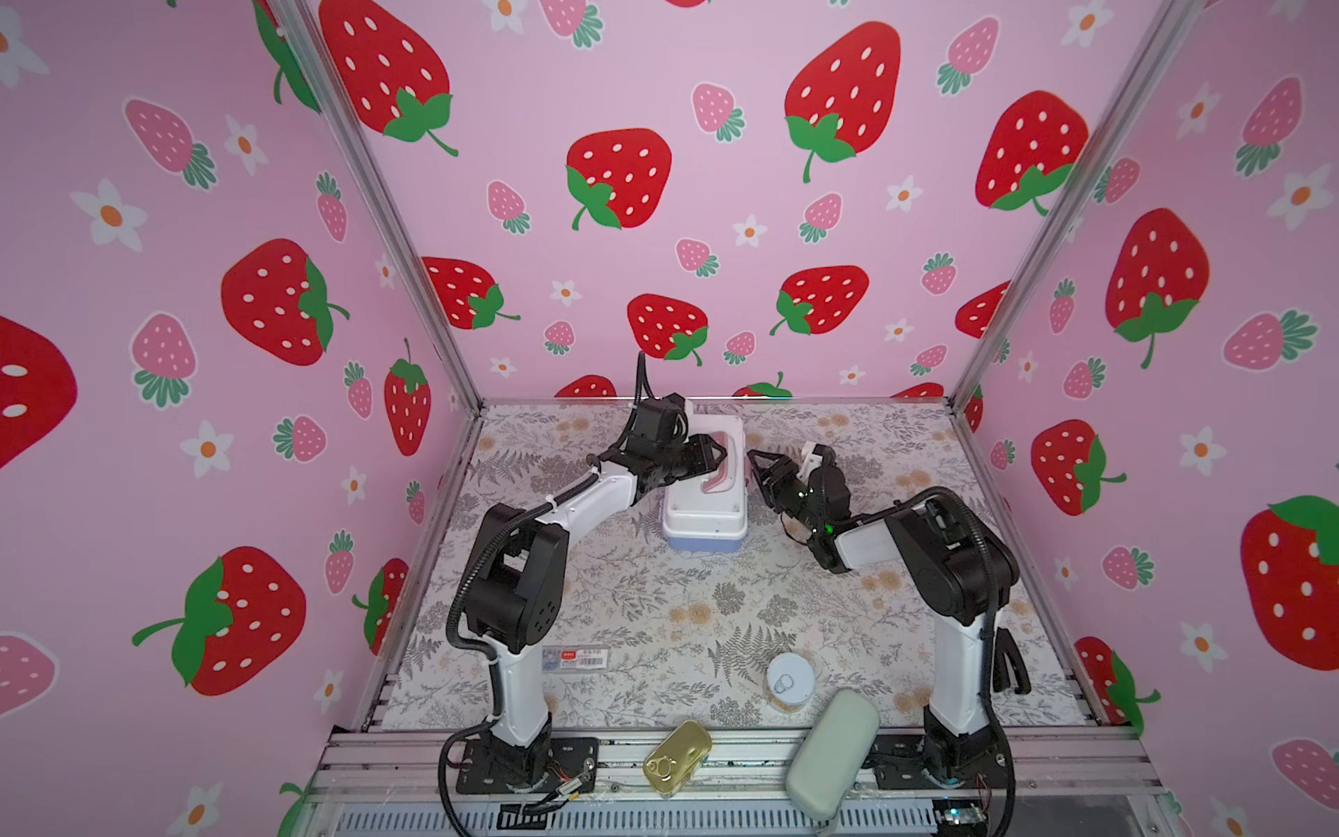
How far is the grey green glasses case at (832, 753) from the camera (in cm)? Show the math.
Actual span ~ 18.7 cm
Edge pixels: (802, 813), (862, 693)
Apparent span = sqrt((862 - 802)**2 + (813 - 693)**2) = 134 px
Focal length ~ 510 px
Depth = focal length * actual span / apparent span = 510 * 18.7 / 134 = 71.2 cm
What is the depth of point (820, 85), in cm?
77.9
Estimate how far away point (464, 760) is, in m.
0.755
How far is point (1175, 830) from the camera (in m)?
0.725
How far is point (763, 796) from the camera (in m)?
0.733
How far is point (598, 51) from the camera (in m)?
0.749
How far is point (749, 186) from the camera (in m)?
0.897
